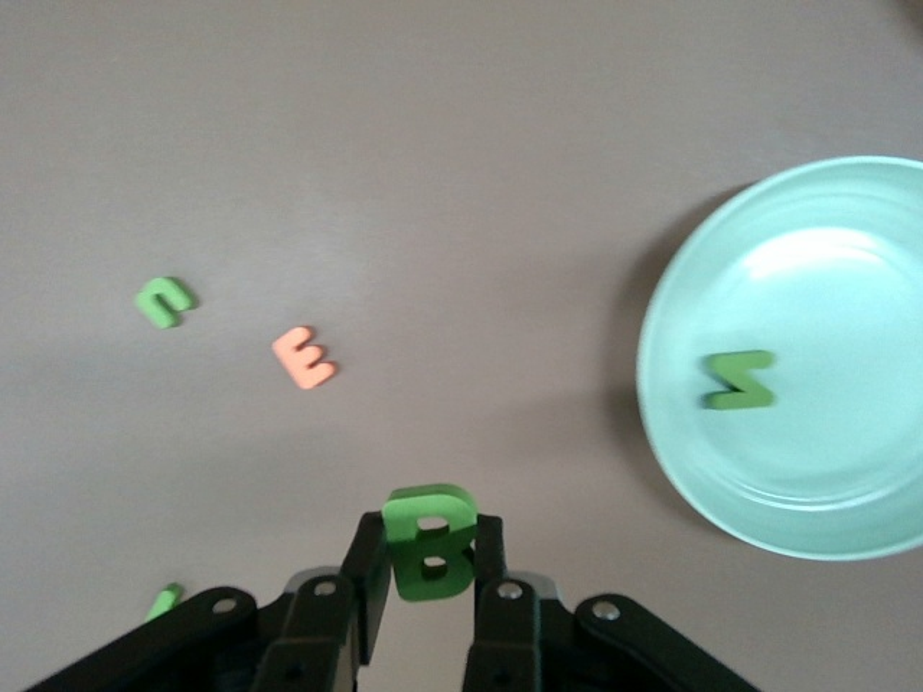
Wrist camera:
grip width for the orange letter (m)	0.024
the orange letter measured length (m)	0.034
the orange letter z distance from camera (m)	0.303
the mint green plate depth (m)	0.291
